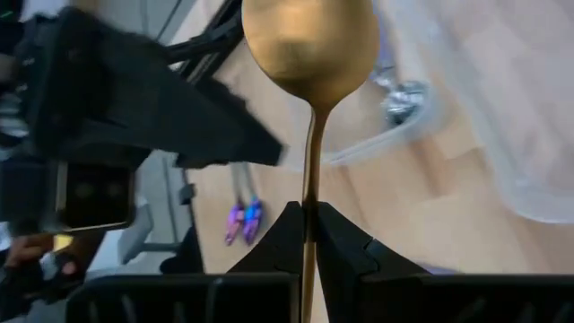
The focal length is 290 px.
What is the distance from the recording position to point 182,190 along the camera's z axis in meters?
0.584

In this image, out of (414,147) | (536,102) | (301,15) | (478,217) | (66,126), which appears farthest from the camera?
(414,147)

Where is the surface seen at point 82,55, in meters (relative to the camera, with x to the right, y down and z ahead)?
(-0.078, -0.042, 0.111)

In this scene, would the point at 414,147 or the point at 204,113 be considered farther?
the point at 414,147

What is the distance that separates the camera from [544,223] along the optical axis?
20.4 cm

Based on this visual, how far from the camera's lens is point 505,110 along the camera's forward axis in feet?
0.732

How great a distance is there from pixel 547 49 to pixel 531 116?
0.157 feet

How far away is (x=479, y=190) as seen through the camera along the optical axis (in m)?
0.233

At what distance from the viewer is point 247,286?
3.4 cm

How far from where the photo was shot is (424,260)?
26.0 centimetres

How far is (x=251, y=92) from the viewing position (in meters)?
0.452

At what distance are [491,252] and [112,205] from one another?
0.897 ft

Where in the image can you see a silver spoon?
[399, 94]

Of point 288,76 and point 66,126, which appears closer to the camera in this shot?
point 288,76

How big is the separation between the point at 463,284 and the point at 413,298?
0.010 metres

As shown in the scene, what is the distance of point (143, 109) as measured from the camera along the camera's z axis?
0.121 meters

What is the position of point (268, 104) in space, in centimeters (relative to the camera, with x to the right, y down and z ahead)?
(-2.3, -8.5, 42.3)

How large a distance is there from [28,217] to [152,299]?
0.557 ft

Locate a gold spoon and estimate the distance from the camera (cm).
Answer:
(307, 54), 9.1 cm
